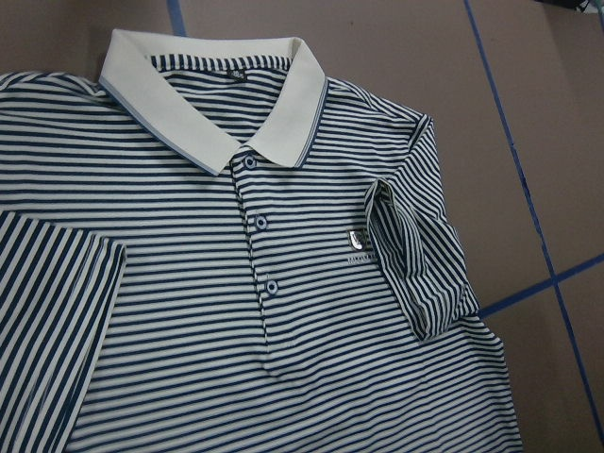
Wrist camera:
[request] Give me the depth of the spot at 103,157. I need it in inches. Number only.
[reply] 11.5
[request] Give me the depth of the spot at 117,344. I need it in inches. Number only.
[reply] 10.8
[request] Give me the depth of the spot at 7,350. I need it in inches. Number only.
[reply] 9.6
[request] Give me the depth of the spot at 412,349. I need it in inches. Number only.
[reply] 15.5
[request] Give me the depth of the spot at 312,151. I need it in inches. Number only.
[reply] 14.9
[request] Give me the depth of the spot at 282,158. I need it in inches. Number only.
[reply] 13.9
